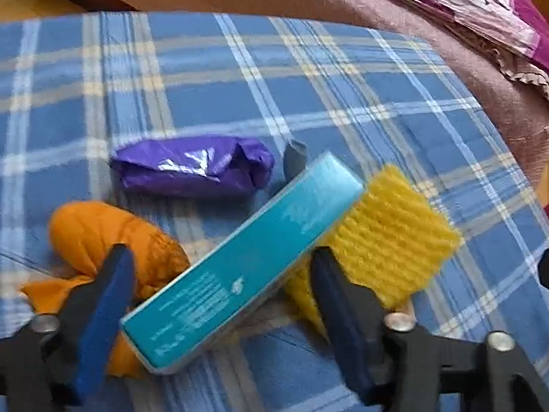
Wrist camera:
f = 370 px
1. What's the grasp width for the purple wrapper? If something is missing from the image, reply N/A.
29 mm
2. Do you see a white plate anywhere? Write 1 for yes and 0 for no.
0
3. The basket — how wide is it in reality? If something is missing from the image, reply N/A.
N/A
